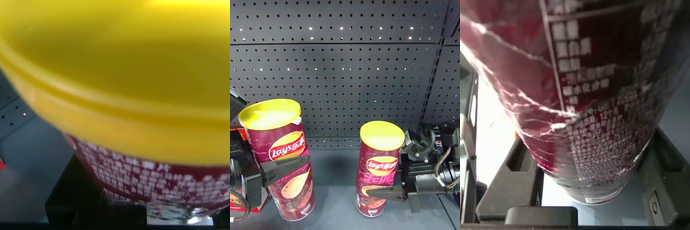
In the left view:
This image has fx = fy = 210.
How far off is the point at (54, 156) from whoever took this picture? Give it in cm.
36.1
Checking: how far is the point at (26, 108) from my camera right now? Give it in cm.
36.8
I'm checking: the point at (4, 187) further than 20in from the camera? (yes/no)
No.
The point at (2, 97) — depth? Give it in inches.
13.0
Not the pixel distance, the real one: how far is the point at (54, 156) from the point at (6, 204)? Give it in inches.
3.7
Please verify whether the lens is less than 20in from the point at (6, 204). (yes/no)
Yes.
